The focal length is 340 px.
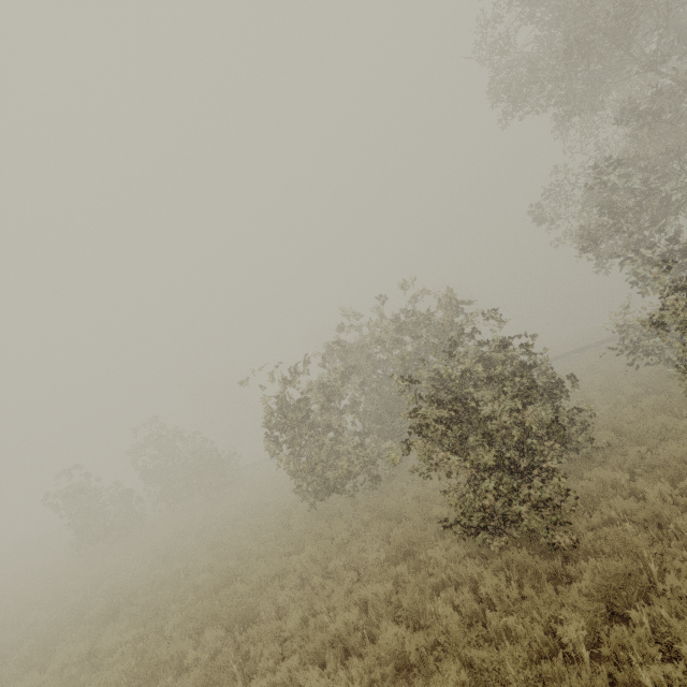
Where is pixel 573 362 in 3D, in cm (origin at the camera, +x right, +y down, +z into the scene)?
(1816, 148, 2709)

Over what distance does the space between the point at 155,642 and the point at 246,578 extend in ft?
7.73

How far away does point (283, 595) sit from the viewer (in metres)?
7.79

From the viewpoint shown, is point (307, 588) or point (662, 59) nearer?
point (307, 588)

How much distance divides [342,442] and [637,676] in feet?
29.2

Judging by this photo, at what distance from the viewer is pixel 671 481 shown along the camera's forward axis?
7.03 meters

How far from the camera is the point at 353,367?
12.8 metres

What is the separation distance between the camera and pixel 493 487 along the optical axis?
5.91m

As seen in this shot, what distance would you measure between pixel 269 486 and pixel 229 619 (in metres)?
14.5

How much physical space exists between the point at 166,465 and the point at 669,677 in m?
27.7

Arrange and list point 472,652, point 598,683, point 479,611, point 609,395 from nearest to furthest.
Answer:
point 598,683 → point 472,652 → point 479,611 → point 609,395

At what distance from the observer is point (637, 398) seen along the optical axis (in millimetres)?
12320

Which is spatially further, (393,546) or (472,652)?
(393,546)

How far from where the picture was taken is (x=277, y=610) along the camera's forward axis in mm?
7848

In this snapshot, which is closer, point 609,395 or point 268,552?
point 268,552

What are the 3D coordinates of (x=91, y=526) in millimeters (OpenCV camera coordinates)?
(-15423, 11214, 21047)

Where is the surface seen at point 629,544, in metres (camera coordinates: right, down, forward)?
(4.60, 3.24, 5.52)

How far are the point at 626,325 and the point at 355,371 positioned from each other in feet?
33.3

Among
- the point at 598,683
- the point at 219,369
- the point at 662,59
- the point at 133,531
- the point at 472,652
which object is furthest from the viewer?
the point at 219,369

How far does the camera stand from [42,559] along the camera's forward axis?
26.3 meters

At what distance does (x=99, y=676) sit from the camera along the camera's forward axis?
749 cm

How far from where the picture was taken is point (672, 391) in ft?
38.0
